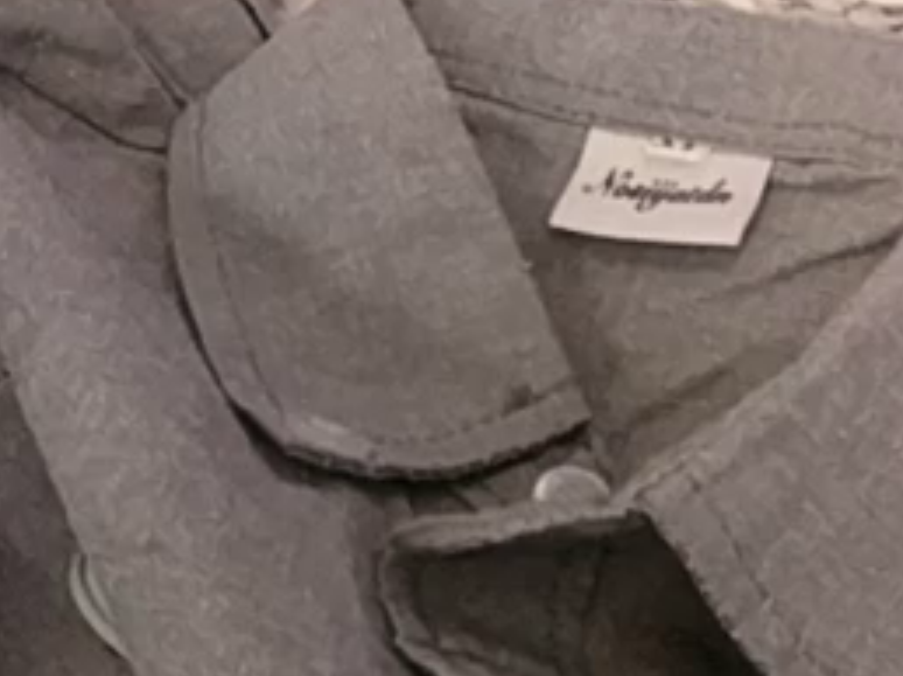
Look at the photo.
- which of the collar @ (897, 520) and the white label @ (642, 187) does the camera see from farther away
- Given the collar @ (897, 520) and the white label @ (642, 187), the farther one from the lens is the white label.
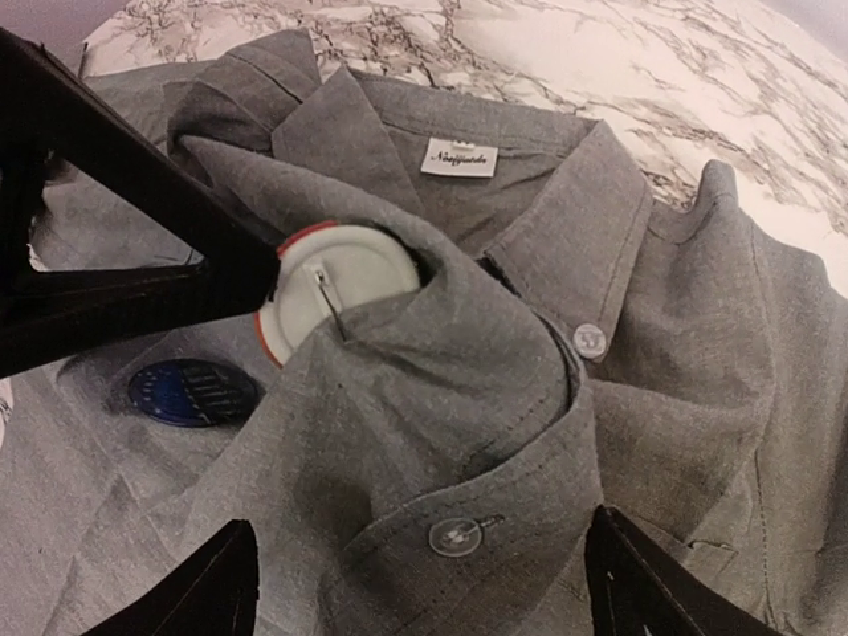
- which of the shirt @ (460, 416) and the white label @ (448, 158) does the camera see from farther away
- Given the shirt @ (460, 416) and the white label @ (448, 158), the farther one from the lens is the white label.
